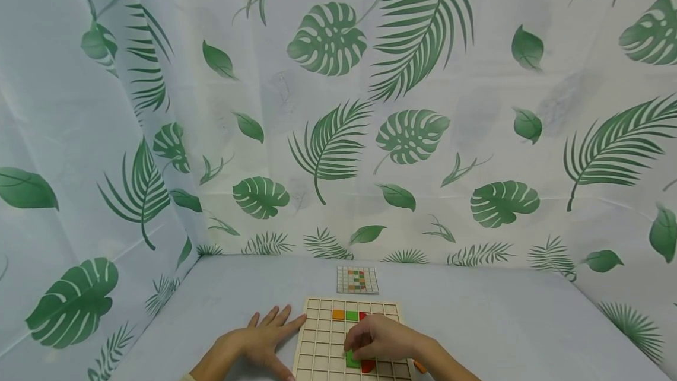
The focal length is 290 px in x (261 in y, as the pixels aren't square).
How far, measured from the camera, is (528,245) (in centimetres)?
77.9

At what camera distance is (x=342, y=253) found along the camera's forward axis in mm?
836

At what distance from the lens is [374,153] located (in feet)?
2.148

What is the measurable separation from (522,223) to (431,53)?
50.4 centimetres

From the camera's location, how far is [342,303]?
67.4cm

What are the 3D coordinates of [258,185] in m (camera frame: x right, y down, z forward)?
(-0.202, -0.015, 0.709)

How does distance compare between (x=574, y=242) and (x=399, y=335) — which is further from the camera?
(x=574, y=242)

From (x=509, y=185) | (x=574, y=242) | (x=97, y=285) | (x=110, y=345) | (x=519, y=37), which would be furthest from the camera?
(x=574, y=242)

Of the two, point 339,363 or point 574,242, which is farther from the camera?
point 574,242

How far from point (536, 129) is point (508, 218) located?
0.240 meters

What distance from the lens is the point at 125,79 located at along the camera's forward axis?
0.445m

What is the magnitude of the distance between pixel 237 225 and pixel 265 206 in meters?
0.116

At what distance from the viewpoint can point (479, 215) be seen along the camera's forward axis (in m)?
0.728

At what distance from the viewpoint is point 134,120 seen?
418 mm

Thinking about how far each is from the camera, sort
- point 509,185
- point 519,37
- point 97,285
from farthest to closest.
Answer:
point 509,185 → point 519,37 → point 97,285

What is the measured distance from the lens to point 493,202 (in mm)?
709

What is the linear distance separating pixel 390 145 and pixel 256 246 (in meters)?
0.497

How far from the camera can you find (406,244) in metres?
0.803

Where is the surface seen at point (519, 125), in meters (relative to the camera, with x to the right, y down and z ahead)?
(0.364, -0.146, 0.616)

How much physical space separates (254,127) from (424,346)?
0.574 m

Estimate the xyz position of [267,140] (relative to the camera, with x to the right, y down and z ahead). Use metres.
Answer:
(-0.168, -0.131, 0.664)

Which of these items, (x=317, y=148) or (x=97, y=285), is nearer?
(x=97, y=285)

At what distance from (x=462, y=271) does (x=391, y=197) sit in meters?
0.325
